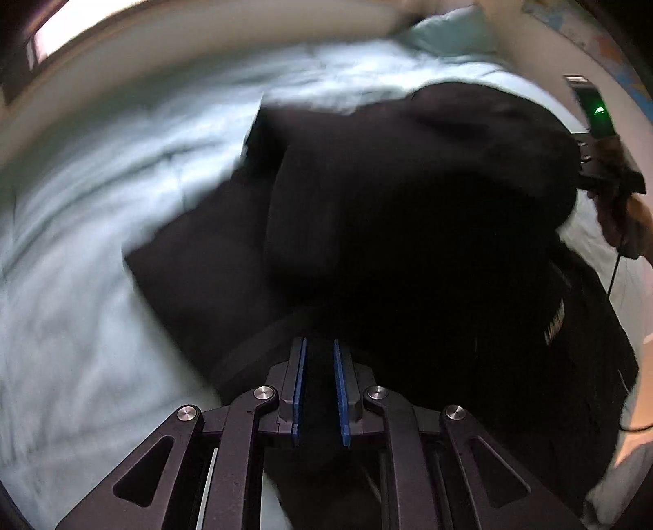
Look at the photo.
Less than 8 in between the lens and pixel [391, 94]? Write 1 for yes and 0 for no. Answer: 0
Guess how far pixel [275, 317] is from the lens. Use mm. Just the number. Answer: 129
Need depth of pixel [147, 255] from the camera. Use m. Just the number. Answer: 0.134
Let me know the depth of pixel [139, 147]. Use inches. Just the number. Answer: 9.8
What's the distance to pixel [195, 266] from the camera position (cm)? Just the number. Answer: 13.5
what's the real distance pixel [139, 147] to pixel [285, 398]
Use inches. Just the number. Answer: 14.7
